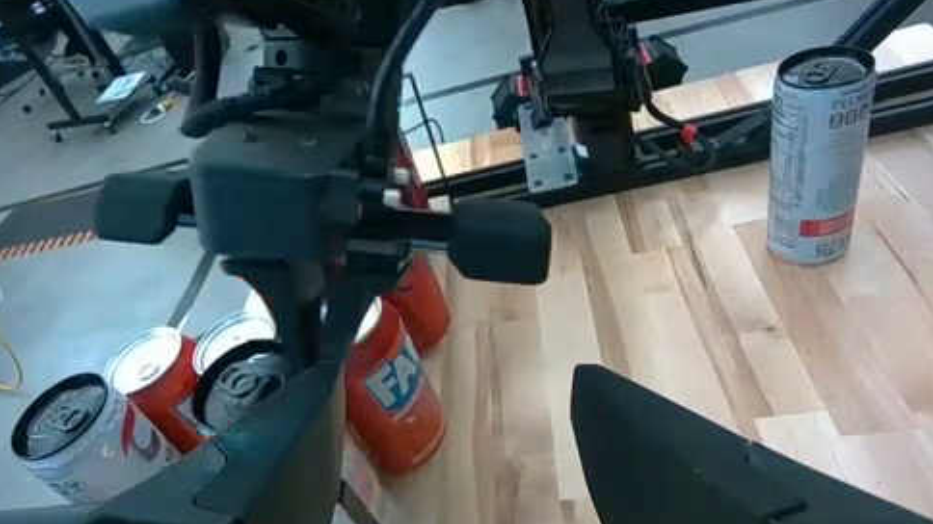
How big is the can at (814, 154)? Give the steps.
Actual size ~ 15.9 cm
Edge pixels: (798, 263), (831, 47)
Size in the image = sqrt((831 - 798)**2 + (263 - 47)**2) = 219 px
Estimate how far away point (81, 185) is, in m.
3.505
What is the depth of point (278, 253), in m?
0.198
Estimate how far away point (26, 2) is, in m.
3.724
